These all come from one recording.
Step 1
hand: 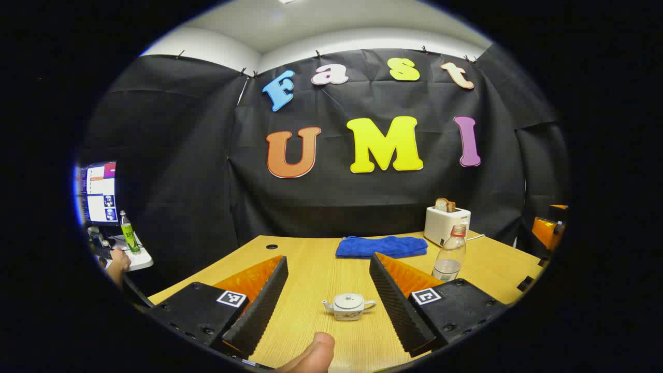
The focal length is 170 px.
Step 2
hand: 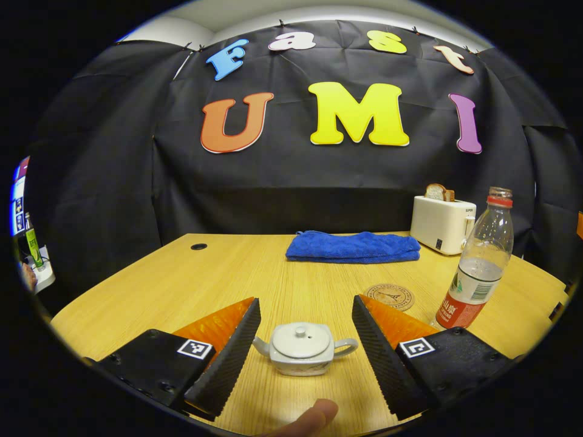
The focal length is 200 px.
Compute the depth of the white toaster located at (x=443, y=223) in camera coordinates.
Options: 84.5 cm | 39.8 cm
39.8 cm
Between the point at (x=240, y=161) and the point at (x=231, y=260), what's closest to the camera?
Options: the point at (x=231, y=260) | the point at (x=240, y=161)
the point at (x=231, y=260)
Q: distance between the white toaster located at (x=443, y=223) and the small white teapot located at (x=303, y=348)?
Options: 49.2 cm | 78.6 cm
49.2 cm
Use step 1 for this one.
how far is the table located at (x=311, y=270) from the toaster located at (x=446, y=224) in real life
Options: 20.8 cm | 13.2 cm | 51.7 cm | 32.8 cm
51.7 cm
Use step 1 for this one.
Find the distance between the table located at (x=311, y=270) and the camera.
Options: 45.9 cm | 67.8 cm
45.9 cm
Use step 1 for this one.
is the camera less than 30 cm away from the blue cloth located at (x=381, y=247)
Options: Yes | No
No
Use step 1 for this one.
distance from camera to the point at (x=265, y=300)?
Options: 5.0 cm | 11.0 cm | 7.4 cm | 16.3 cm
7.4 cm
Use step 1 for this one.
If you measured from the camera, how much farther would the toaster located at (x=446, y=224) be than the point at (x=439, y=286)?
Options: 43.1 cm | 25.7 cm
43.1 cm
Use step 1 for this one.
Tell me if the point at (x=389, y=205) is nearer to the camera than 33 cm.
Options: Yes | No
No
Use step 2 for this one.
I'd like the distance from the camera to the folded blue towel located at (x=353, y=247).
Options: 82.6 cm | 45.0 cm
45.0 cm
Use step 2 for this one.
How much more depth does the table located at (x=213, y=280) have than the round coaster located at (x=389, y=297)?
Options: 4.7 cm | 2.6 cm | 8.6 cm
8.6 cm
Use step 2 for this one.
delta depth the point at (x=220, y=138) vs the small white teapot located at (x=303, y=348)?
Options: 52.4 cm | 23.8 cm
52.4 cm
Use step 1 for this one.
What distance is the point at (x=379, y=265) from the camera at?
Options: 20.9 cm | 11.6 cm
11.6 cm
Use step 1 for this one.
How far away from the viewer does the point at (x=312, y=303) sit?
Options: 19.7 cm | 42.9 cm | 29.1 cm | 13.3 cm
29.1 cm
